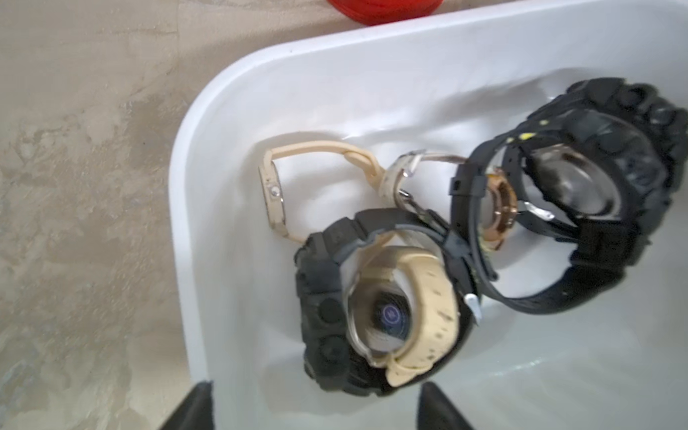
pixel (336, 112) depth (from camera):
0.166 m.
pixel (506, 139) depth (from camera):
0.145 m.
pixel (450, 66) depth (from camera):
0.157 m.
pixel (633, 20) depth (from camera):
0.159 m.
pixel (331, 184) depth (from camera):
0.178 m.
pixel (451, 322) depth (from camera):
0.128 m.
